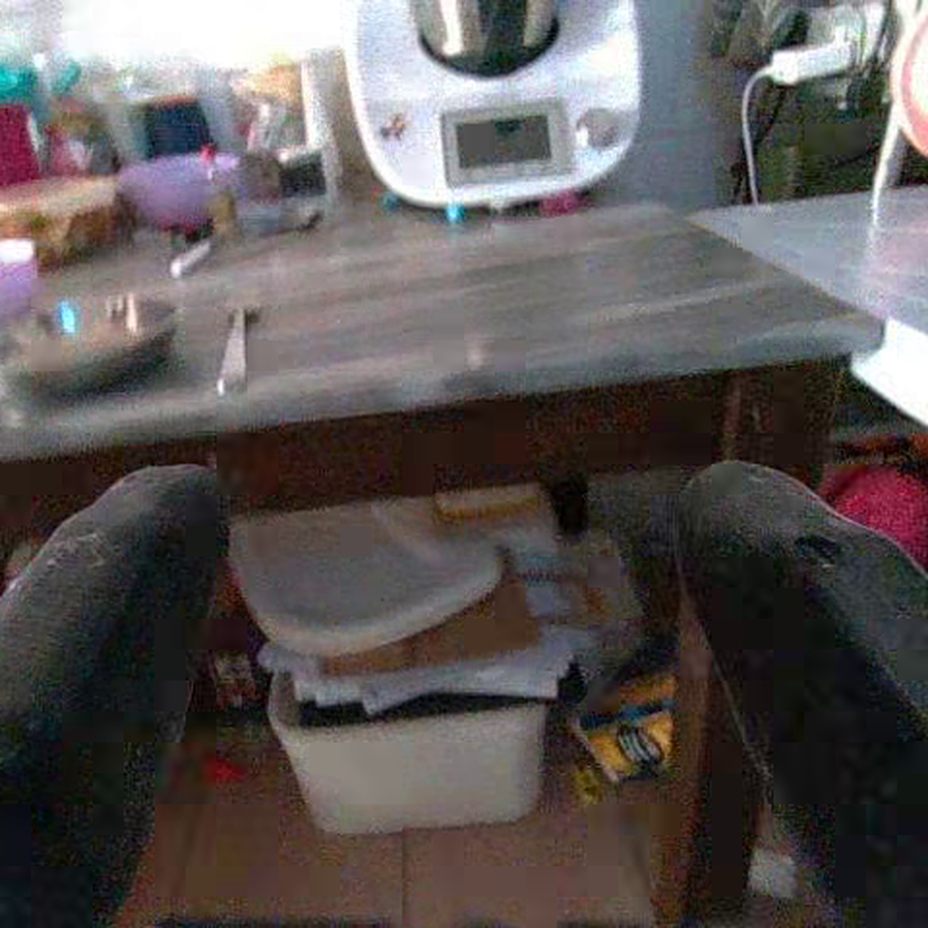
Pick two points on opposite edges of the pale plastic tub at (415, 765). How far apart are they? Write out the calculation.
True size ≈ 30.5 cm
Edge pixels: (286, 751), (540, 780)
Apparent size = sqrt((540 - 286)^2 + (780 - 751)^2) = 256 px
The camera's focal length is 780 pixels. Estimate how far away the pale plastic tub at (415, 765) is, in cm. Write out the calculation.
Distance from the camera = focal length * true size / apparent size = 780 * 30.5 / 256 = 92.9 cm
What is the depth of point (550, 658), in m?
0.870
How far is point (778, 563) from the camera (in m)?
0.077
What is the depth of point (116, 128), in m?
0.961
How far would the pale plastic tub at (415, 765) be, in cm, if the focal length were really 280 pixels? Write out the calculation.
Distance from the camera = focal length * true size / apparent size = 280 * 30.5 / 256 = 33.4 cm
